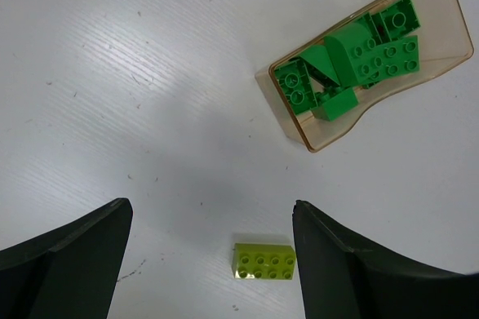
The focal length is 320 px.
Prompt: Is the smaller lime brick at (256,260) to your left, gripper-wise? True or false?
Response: false

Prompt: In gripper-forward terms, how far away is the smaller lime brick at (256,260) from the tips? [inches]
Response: Around 2 inches forward.

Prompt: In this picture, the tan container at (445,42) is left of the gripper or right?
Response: Right, I think.

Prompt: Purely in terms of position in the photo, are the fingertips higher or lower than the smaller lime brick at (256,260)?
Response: In the photo, the fingertips appear higher than the smaller lime brick at (256,260).

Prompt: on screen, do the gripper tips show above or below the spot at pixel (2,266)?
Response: The gripper tips appear above the spot at pixel (2,266) in the camera image.

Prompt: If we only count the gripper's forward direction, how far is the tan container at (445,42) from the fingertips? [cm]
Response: Something like 20 centimeters.

